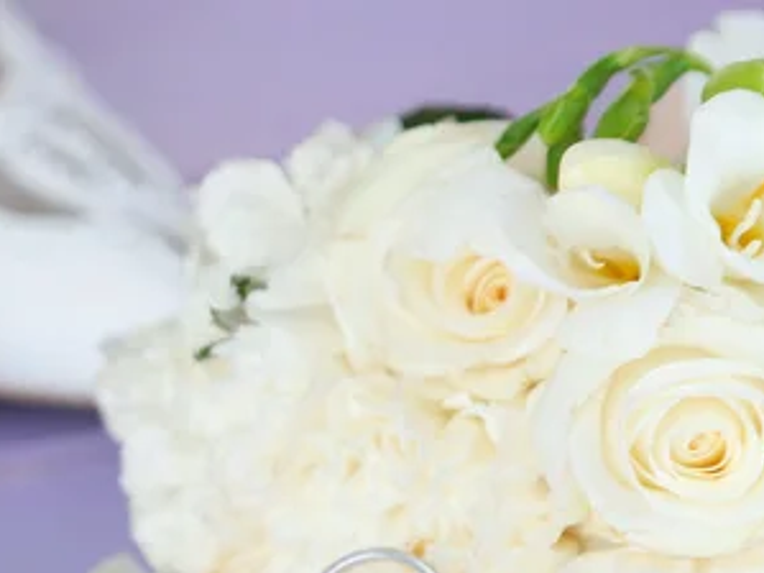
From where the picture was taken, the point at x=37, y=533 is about 0.55m away.
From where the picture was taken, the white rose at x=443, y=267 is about 0.39m away.
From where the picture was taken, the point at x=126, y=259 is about 0.57m away.
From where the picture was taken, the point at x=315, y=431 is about 0.41m away.
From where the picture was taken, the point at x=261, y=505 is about 0.41m away.
